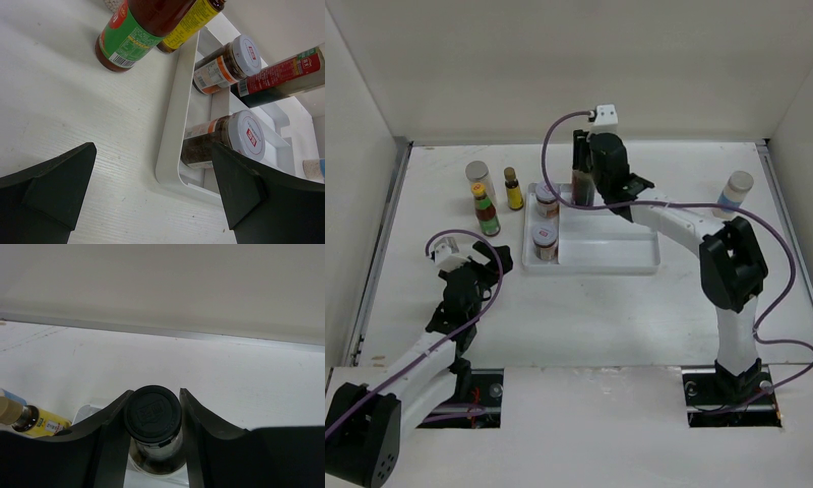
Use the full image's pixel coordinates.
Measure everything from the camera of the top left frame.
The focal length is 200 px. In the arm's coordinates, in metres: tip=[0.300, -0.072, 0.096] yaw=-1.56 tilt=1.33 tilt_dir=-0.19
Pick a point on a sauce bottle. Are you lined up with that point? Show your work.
Sauce bottle: pixel (127, 35)
Spot straight below the gripper: (103, 163)
Offset right in the picture ≈ -0.019 m (measured parallel to the ground, though from here the point appears right of the landing spot)
Offset up in the picture ≈ 0.113 m
Picture right, in the arm's axes = (cos(yaw), sin(yaw)) = (cos(-1.56), sin(-1.56)) = (0.011, -1.000)
Picture up, in the arm's axes = (-sin(yaw), cos(yaw)) = (1.000, 0.011)
Move = offset right × picture right + offset up × picture up = -0.019 × (0.011, -1.000) + 0.113 × (1.000, 0.011) = (0.113, 0.020) m
New position = tip + move = (0.300, -0.072) + (0.113, 0.020) = (0.413, -0.052) m
Distance to move = √(0.113² + 0.020²) = 0.115 m
Lined up (within 0.02 m)? 0.115 ≥ 0.02, so no
